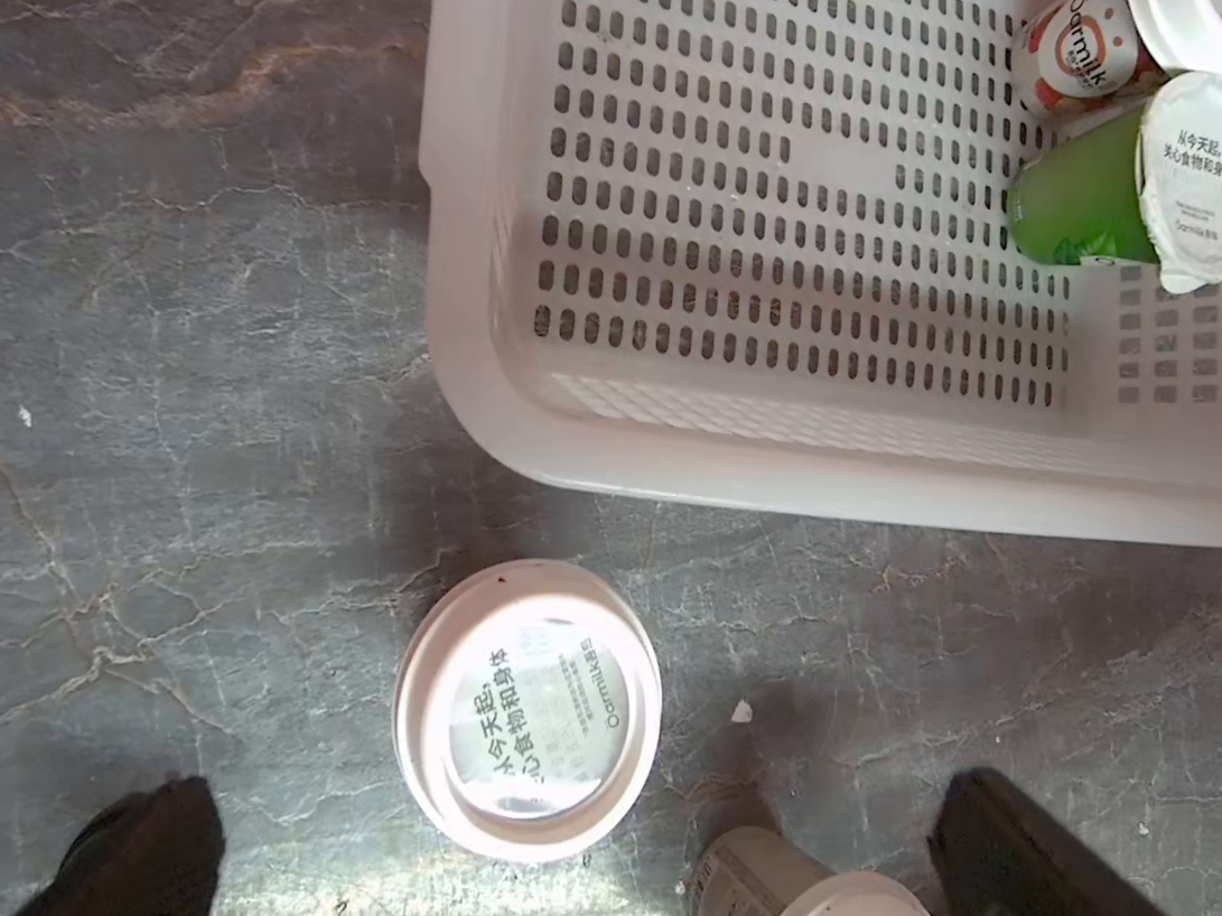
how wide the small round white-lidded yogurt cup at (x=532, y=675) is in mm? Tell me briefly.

69 millimetres or so.

